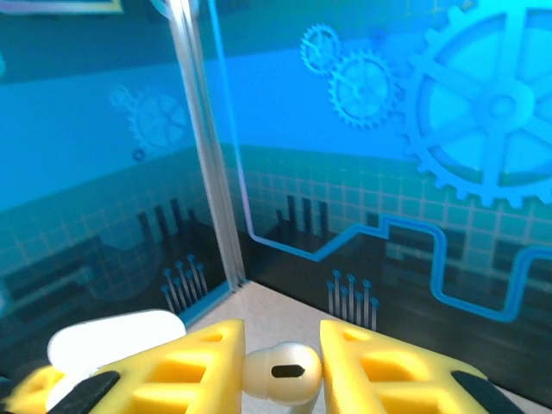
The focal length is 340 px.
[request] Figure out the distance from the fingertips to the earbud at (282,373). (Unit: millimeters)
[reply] My estimate: 11 millimeters.
